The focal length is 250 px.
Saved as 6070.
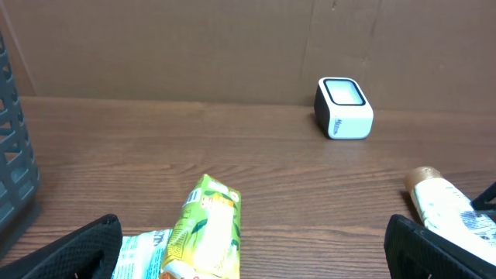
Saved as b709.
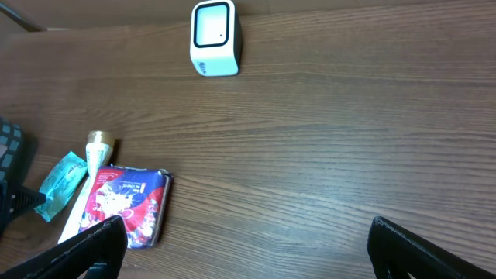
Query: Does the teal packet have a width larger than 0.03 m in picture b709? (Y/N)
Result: Y
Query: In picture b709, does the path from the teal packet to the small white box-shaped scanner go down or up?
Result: Up
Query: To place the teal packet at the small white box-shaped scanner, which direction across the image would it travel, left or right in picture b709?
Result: Right
